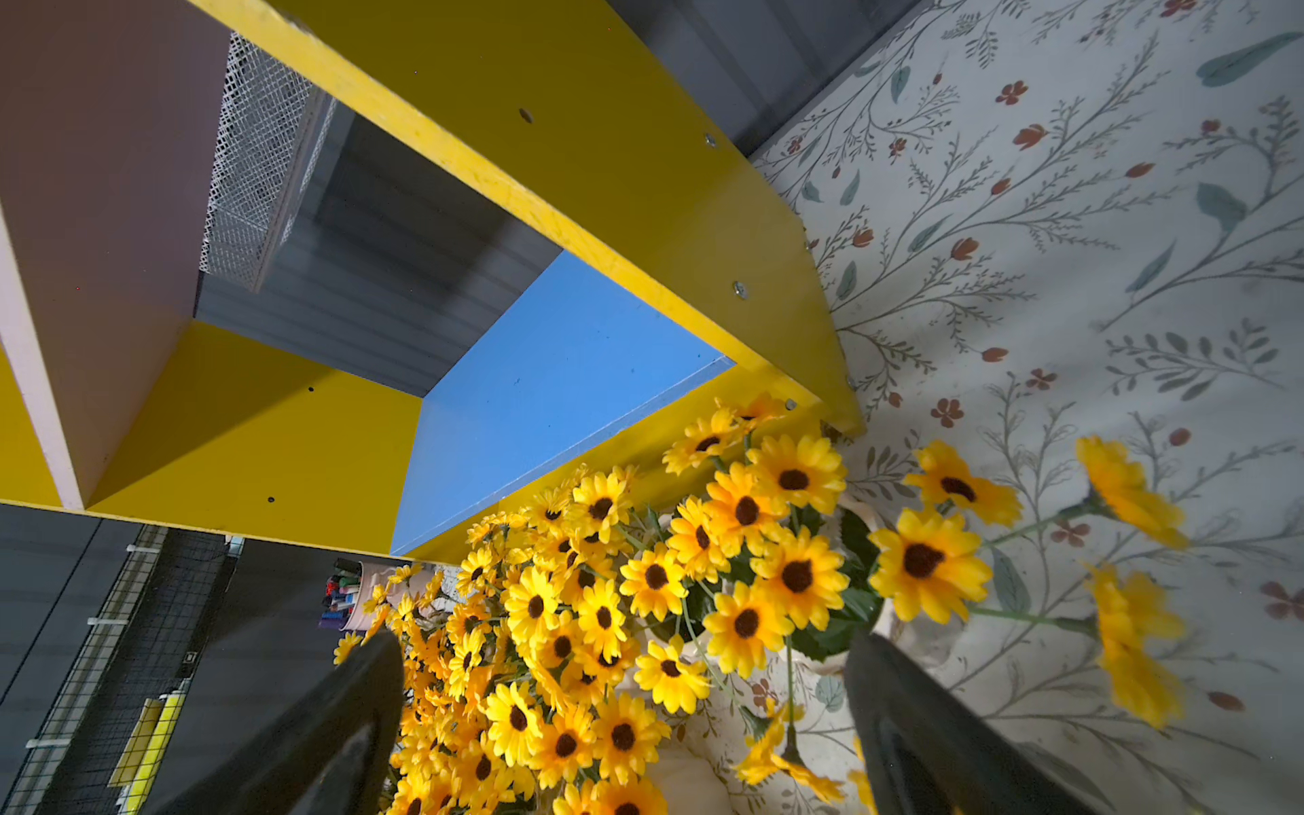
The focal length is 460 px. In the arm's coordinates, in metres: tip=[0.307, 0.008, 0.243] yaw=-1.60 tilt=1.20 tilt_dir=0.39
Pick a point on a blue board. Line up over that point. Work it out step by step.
Blue board: pixel (565, 395)
Spot straight below the gripper: (970, 689)
Gap right in the image ≈ -0.171 m
Gap up in the image ≈ 0.178 m
Image right, in the arm's axes = (cos(yaw), sin(yaw)) = (cos(-1.60), sin(-1.60)) = (-0.029, -1.000)
Image up, in the arm's axes = (-sin(yaw), cos(yaw)) = (1.000, -0.029)
Move = gap right × image right + gap up × image up = -0.171 × (-0.029, -1.000) + 0.178 × (1.000, -0.029) = (0.183, 0.166) m
Goal = tip + move = (0.307, 0.008) + (0.183, 0.166) = (0.490, 0.174) m
Distance to move = √(0.183² + 0.166²) = 0.247 m
Already lined up (within 0.02 m)? 0.247 ≥ 0.02, so no
